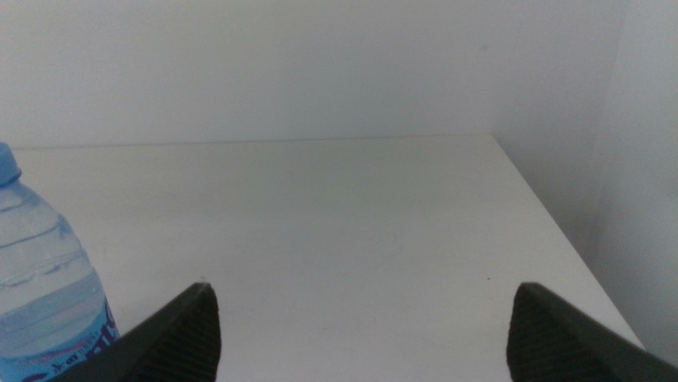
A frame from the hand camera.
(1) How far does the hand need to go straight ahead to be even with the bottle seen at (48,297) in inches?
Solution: Estimated 4.2 inches.
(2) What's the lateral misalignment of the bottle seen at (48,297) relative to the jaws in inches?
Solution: From here, 6.0 inches to the left.
